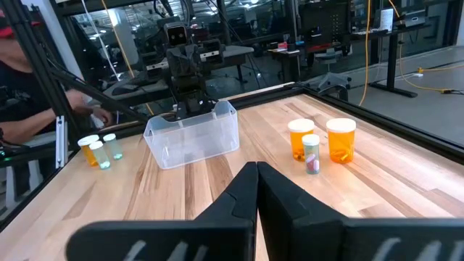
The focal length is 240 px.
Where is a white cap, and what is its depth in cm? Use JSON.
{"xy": [301, 125], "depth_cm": 40.9}
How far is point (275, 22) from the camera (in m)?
3.512
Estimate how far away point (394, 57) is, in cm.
288.3
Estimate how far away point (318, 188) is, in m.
0.347
